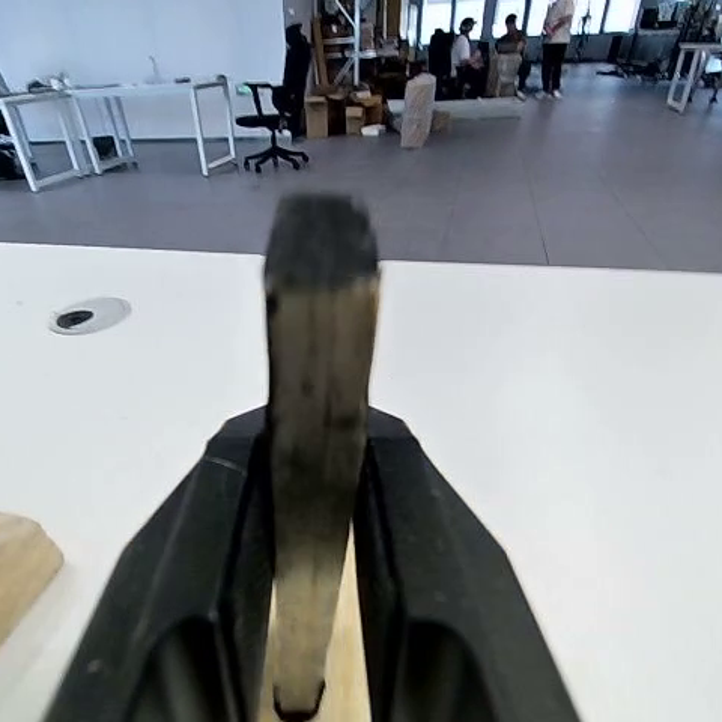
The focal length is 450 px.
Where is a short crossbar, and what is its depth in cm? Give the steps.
Position in the image: (318, 452)
Edges: (269, 457), (363, 457)
Size in the image = 363 - 269 = 94 px
Actual size ≈ 1.4 cm
Depth = focal length · actual size / size in the image = 450 · 1.4 / 94 = 6.7 cm
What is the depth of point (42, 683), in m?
0.139
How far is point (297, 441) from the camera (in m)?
0.065
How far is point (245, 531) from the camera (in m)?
0.062
